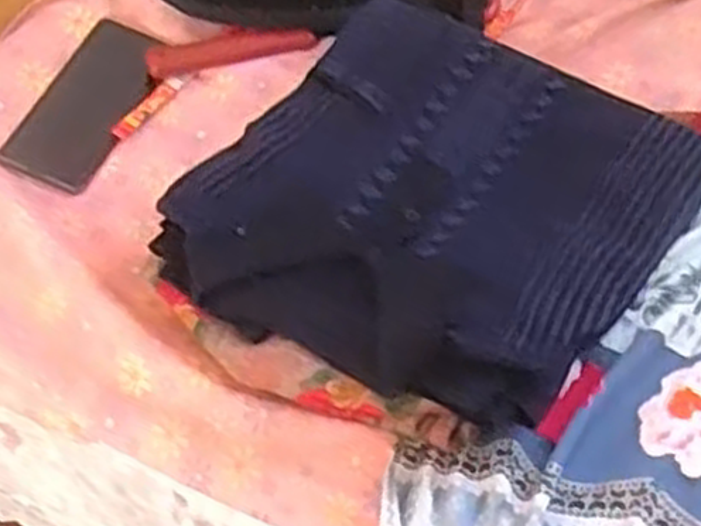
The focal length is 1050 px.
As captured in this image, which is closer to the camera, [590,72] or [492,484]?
[492,484]

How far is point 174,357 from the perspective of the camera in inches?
29.36

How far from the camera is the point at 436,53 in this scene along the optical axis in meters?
0.824

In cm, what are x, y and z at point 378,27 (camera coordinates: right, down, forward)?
(2.2, -19.0, 83.9)

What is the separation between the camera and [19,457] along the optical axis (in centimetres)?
93.9

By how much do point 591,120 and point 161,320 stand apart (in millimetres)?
352

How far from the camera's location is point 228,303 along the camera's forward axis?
724mm

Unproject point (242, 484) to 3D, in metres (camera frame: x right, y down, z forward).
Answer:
(-0.070, 0.144, 0.699)

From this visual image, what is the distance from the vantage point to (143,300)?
0.767 meters

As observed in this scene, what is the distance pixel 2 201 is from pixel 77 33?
17.1cm

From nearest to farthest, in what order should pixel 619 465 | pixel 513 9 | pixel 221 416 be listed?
pixel 619 465 → pixel 221 416 → pixel 513 9

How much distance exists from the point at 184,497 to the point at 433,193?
10.91 inches

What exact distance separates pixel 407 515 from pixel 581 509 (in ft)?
0.352

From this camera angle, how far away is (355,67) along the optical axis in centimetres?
82.2

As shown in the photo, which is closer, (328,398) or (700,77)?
(328,398)

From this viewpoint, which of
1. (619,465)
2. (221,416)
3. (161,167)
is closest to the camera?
(619,465)

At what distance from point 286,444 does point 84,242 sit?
23.0 cm

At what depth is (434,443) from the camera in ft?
2.224

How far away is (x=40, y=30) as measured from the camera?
0.899 metres

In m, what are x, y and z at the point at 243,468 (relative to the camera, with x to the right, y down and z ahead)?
(-0.069, 0.135, 0.705)

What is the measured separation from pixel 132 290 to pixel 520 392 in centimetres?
29.6

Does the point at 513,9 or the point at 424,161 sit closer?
the point at 424,161

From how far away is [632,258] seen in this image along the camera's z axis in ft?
2.412
